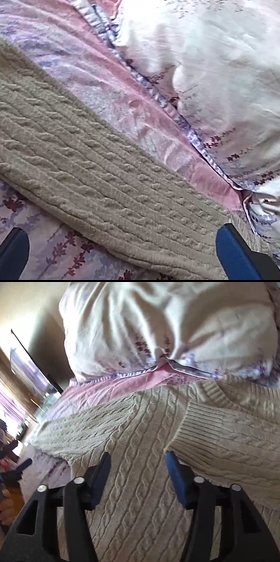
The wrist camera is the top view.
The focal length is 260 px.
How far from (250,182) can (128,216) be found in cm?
25.1

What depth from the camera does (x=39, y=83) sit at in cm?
19.5

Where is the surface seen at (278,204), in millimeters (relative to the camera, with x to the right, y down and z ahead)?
(221, 98, 370)

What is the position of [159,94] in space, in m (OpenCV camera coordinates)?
(0.027, -0.064, 0.365)

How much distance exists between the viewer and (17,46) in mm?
186

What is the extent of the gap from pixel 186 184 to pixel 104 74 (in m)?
0.155

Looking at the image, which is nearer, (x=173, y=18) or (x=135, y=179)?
(x=135, y=179)

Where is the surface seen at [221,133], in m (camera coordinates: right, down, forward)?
(0.106, -0.010, 0.335)

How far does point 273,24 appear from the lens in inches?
11.66

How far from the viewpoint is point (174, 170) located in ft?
0.999

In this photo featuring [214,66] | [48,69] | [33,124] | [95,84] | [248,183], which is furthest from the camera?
[248,183]

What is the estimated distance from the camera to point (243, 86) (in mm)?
306

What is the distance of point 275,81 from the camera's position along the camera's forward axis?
0.301 m

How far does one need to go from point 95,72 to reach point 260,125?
0.215m

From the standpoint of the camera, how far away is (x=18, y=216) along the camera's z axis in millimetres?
137

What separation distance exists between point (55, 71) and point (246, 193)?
349 millimetres

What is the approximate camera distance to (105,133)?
0.755 feet

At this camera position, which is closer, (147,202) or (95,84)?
(147,202)

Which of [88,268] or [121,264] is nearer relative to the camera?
[88,268]

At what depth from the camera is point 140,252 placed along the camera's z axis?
0.179 m

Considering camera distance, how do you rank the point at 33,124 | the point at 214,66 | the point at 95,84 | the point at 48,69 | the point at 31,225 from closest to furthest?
1. the point at 31,225
2. the point at 33,124
3. the point at 48,69
4. the point at 95,84
5. the point at 214,66

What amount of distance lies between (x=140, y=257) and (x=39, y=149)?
104 mm

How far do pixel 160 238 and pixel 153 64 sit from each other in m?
0.212
